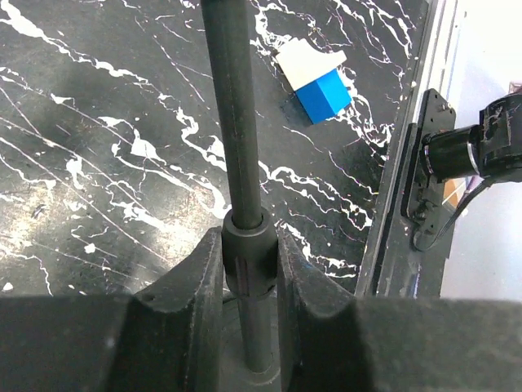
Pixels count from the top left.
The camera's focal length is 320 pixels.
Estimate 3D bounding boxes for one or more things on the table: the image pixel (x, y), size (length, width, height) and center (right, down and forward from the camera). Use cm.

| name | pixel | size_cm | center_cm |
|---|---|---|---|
| white block | [302, 64] | [4.4, 3.4, 4.4] | [4.2, -13.1, 30.7] |
| blue block | [323, 98] | [3.8, 3.2, 3.2] | [6.0, -9.8, 32.2] |

